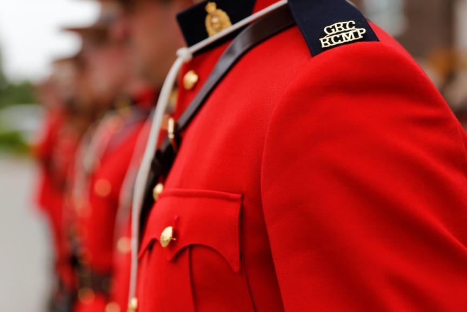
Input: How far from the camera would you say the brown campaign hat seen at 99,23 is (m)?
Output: 2.666 m
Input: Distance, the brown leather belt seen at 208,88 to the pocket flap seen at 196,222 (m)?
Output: 0.167 m
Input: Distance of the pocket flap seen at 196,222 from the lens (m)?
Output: 0.963 m
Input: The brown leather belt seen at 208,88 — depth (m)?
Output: 1.045 m
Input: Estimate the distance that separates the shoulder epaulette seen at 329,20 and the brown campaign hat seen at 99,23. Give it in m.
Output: 1.789 m
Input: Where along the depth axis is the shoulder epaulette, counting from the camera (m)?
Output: 0.944 m
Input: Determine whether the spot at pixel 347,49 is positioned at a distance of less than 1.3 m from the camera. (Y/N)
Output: Y
